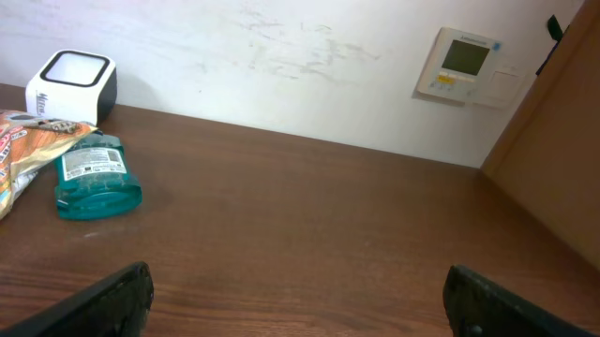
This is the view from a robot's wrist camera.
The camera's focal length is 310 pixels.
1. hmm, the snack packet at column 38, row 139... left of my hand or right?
left
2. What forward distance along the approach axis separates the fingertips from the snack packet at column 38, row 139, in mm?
225
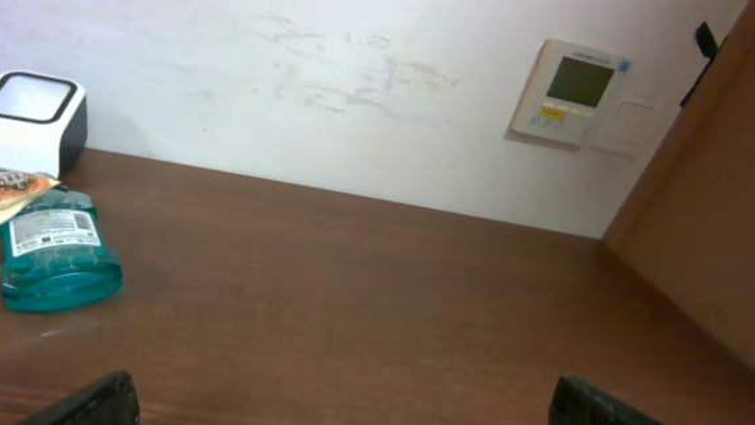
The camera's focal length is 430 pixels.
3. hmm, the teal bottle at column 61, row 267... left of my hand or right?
left
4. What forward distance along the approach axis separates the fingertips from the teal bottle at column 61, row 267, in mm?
199
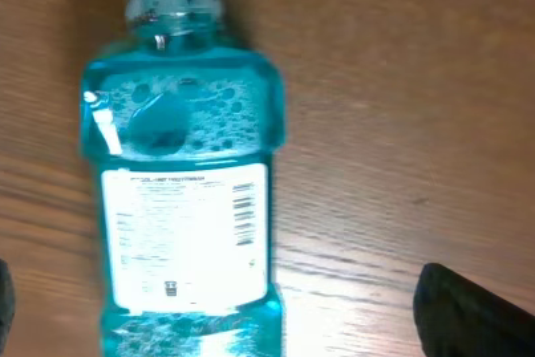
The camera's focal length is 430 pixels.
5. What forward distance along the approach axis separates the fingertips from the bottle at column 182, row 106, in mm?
56
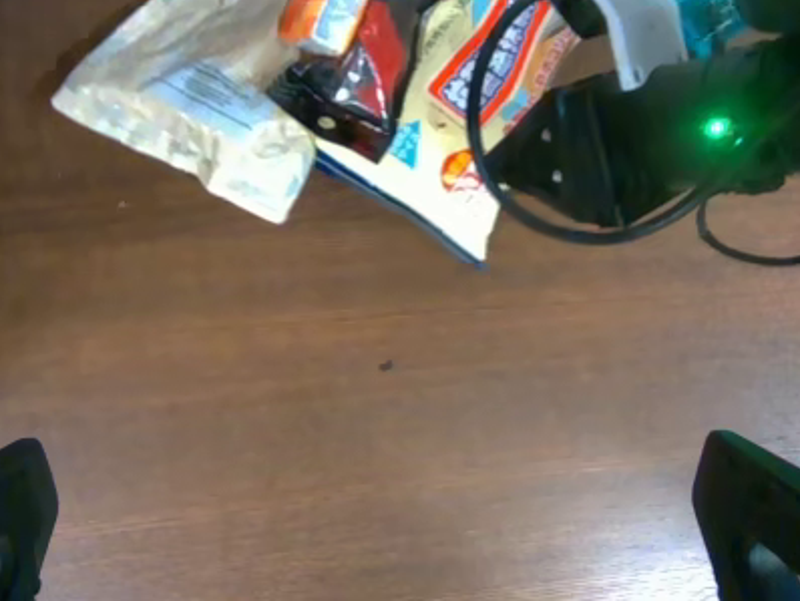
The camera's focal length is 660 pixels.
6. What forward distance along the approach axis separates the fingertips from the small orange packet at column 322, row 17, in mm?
307
